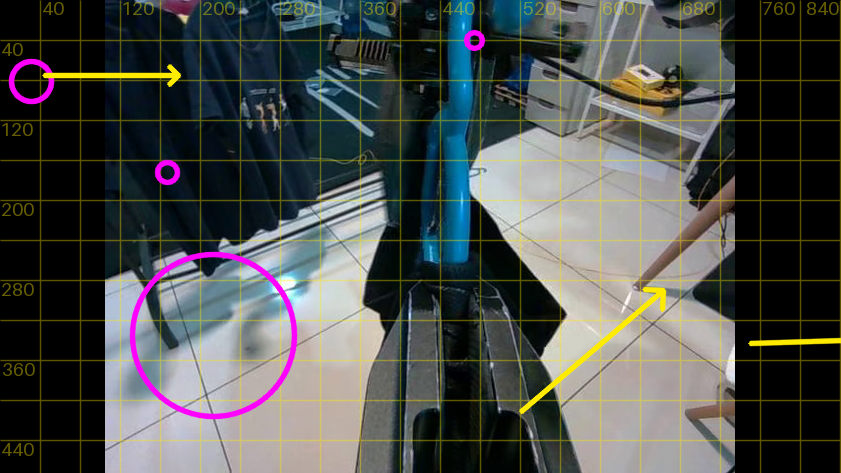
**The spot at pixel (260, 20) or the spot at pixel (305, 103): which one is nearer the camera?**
the spot at pixel (260, 20)

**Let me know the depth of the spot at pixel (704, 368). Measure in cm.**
106.5 centimetres

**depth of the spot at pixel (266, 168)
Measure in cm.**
105.8 centimetres

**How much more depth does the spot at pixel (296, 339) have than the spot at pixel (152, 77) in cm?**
28.2 centimetres

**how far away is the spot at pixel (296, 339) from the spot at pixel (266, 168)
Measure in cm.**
47.7 centimetres

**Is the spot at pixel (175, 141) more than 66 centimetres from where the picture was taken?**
yes

